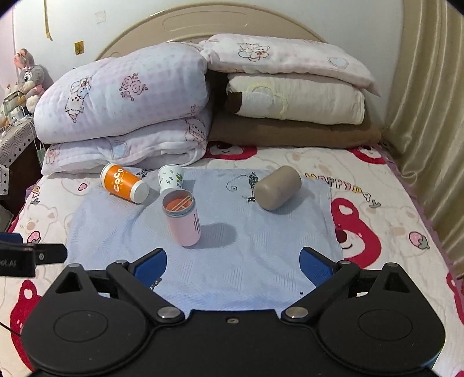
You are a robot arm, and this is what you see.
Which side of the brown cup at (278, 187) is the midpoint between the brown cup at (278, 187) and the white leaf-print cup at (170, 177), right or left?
Left
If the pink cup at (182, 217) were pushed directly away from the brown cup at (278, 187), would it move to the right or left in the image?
Left
